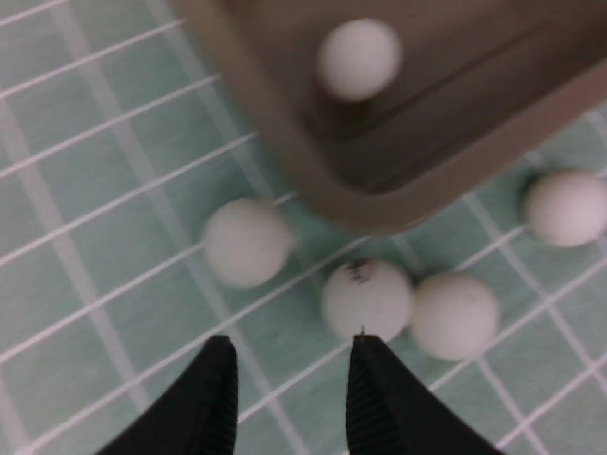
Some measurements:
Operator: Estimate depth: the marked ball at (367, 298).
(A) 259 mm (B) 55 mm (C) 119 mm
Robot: A
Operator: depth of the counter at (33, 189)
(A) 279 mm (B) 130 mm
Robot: A
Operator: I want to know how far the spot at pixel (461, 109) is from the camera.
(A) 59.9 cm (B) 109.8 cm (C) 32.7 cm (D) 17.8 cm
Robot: C
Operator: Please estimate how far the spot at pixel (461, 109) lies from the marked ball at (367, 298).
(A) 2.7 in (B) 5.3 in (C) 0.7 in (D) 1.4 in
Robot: B
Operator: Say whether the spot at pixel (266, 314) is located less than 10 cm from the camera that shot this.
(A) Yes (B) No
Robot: B
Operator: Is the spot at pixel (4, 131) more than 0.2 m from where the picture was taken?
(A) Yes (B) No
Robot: A
